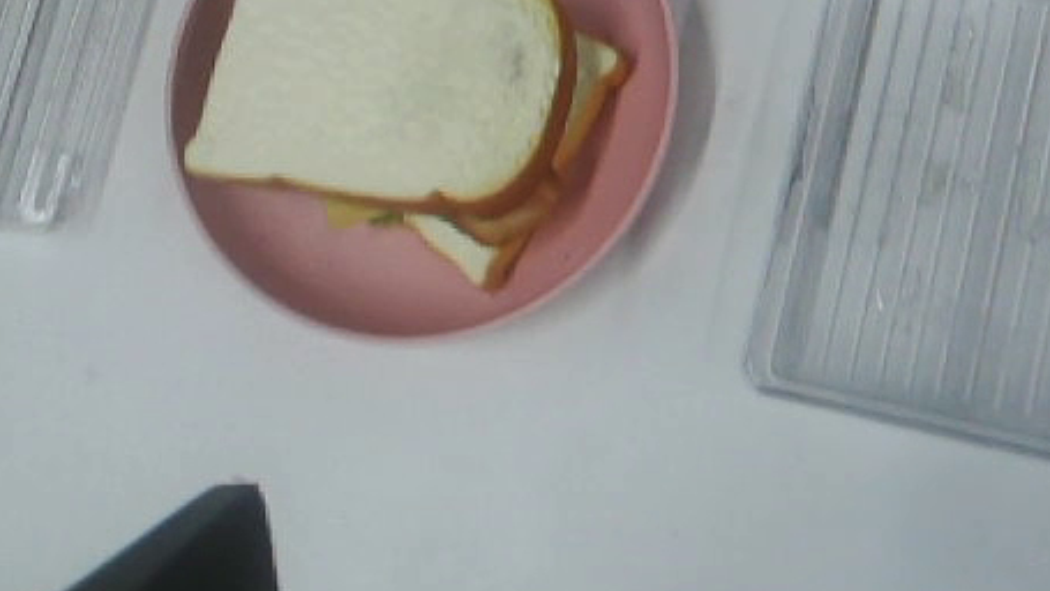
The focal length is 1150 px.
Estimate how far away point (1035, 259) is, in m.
0.434
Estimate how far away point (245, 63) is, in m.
0.427
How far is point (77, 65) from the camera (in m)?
0.496
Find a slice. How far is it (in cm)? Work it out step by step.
Position in the image: (395, 70)
Endpoints: (225, 39), (566, 108)
Size in the image = √((566 − 225)² + (108 − 39)²) = 348 px
Physical size ≈ 13.0 cm
Depth = focal length × physical size ÷ size in the image = 1150 × 13.0 ÷ 348 = 43.0 cm
